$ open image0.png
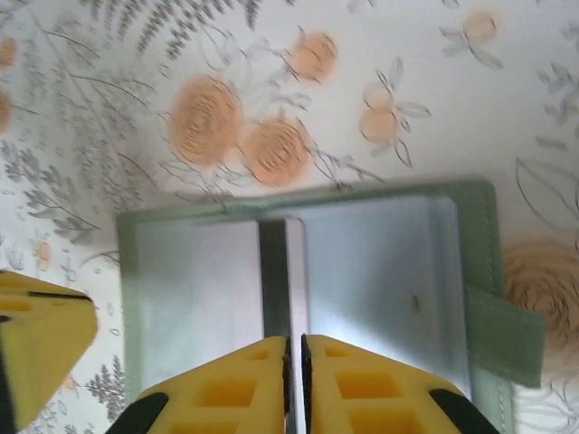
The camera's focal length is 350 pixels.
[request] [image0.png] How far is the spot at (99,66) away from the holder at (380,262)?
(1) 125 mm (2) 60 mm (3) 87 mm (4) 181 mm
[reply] 4
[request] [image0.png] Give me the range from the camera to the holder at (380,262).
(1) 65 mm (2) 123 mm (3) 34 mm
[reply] 2
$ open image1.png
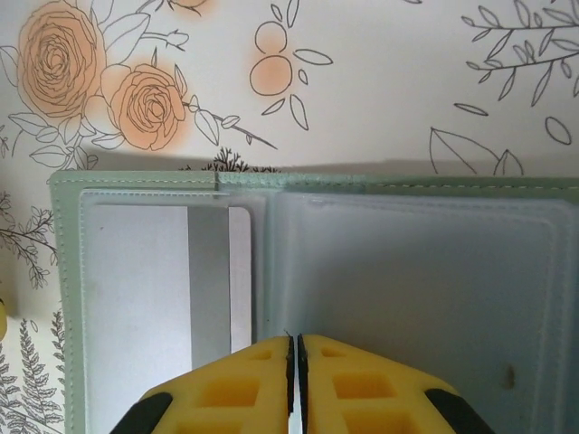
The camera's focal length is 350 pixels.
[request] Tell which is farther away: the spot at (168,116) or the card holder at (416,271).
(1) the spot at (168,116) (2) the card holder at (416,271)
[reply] 1
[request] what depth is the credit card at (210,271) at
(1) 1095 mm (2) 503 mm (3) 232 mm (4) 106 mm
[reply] 4
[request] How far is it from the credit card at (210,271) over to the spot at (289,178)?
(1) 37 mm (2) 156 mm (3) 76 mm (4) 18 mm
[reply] 1
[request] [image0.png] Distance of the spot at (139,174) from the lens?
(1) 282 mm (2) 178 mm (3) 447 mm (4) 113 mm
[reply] 2
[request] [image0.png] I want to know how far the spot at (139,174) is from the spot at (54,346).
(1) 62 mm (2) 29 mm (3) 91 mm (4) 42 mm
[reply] 3
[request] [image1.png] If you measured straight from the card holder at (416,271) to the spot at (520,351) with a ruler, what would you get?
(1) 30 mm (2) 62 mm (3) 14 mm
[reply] 1
